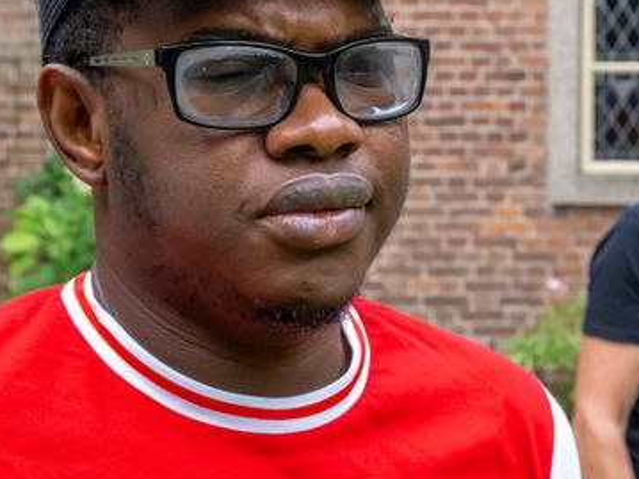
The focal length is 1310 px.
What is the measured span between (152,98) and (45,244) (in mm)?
7612

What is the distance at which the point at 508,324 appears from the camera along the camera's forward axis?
887 cm

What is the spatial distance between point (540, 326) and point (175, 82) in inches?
294

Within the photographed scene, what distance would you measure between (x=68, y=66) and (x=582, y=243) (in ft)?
25.3

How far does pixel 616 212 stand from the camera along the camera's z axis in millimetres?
8694

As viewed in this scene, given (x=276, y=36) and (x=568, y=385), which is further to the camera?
(x=568, y=385)

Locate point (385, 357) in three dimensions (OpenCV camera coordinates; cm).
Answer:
(8, 13, 148)

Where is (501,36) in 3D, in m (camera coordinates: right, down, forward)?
(1.22, -1.37, 8.72)

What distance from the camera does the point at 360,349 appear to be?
1469 mm

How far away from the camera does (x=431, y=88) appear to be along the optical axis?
28.9ft

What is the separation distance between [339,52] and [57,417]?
427 mm

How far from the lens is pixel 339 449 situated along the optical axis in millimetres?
1348

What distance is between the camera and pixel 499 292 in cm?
887

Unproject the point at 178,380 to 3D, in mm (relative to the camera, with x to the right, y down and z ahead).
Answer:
(-132, 135, 1303)

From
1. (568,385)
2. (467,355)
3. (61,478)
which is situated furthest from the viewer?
(568,385)

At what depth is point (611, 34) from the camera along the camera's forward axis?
876cm

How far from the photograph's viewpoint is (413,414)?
143cm

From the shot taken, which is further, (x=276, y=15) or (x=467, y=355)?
(x=467, y=355)

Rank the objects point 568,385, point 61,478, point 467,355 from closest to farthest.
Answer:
point 61,478, point 467,355, point 568,385

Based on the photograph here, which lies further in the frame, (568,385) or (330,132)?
(568,385)

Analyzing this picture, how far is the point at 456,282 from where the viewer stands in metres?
8.93

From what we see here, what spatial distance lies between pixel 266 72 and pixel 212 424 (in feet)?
1.12

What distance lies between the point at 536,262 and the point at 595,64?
1413mm
